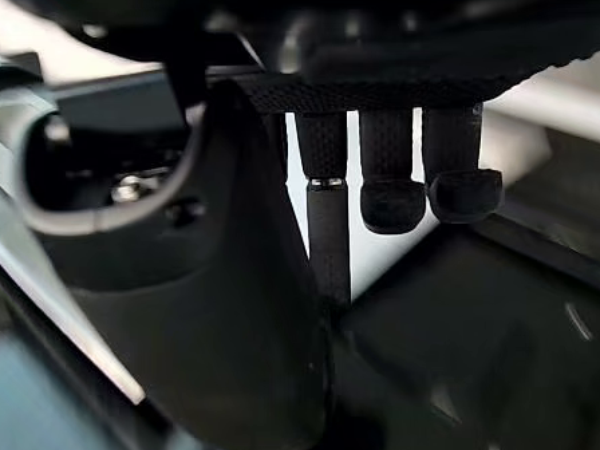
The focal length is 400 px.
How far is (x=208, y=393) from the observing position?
0.223ft

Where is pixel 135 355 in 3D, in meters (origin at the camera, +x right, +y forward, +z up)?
(-0.023, 0.062, -0.019)

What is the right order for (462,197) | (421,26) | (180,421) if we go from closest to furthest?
(421,26) < (180,421) < (462,197)

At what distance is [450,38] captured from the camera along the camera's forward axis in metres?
0.050

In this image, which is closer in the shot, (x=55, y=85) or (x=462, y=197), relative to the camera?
(x=55, y=85)

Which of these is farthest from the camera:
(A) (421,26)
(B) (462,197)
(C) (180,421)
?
(B) (462,197)

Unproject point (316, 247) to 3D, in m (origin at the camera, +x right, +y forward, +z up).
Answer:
(0.006, 0.134, -0.007)

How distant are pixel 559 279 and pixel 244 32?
0.178 meters

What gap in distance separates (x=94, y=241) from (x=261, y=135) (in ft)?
0.099

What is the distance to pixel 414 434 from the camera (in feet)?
0.432

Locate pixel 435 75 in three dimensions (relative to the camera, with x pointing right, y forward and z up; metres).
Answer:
(0.021, 0.061, 0.023)

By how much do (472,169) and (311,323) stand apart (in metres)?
0.075

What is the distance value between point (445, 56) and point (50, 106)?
0.363 m

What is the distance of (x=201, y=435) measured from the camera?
76 millimetres

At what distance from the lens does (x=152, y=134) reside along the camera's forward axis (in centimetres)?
5.6

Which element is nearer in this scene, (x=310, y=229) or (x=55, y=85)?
(x=55, y=85)

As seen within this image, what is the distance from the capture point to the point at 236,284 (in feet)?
0.200

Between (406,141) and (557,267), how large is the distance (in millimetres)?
110

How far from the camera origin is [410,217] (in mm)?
127

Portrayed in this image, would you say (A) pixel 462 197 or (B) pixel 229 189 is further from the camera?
(A) pixel 462 197

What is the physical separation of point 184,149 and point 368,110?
6.3 centimetres

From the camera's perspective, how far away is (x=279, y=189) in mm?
71

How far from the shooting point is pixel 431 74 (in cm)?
6.0
